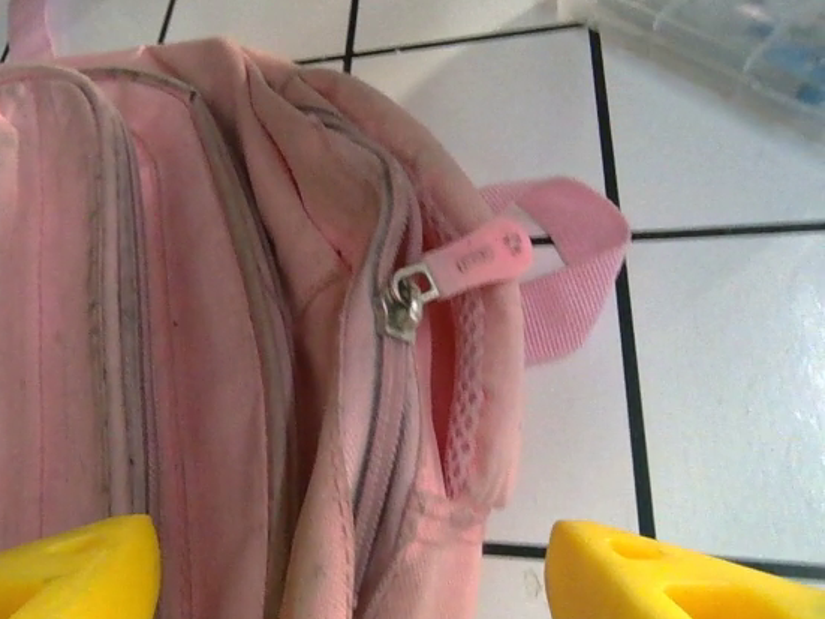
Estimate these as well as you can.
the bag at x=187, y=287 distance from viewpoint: 155 millimeters
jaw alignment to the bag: 43 millimeters to the left and 15 millimeters up
